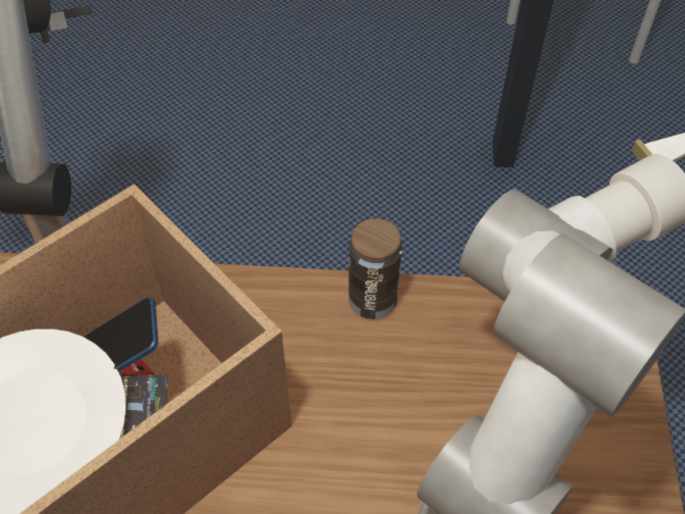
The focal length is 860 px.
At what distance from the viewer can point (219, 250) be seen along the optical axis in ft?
6.853

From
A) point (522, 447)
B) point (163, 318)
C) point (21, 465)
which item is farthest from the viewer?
point (163, 318)

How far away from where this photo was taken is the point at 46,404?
0.886 metres

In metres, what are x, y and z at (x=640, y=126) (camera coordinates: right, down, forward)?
(0.813, -0.355, 2.340)

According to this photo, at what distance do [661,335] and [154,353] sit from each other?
653 millimetres

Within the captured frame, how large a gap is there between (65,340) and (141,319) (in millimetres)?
84

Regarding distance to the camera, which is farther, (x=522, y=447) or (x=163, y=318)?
(x=163, y=318)

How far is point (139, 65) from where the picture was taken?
2.482 metres

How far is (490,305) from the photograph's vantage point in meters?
1.130

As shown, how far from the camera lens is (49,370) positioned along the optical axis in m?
0.906

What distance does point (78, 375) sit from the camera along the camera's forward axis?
899 millimetres

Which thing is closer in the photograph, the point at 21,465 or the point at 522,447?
the point at 522,447

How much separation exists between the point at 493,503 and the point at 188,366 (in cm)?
43.9

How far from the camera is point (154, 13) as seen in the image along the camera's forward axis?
262.2 cm

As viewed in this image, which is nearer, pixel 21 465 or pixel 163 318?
pixel 21 465

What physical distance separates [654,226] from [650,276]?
123.4 cm

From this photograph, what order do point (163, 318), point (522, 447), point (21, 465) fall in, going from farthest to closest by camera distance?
point (163, 318)
point (21, 465)
point (522, 447)

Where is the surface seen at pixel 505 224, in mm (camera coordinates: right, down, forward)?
(161, -32, 847)

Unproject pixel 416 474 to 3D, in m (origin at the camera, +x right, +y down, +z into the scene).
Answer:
(0.086, 0.252, 0.992)

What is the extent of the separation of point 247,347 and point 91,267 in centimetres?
25.5

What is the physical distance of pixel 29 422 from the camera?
0.876 m

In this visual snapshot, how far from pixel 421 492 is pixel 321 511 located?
16.5cm

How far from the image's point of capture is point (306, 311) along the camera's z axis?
3.685 ft
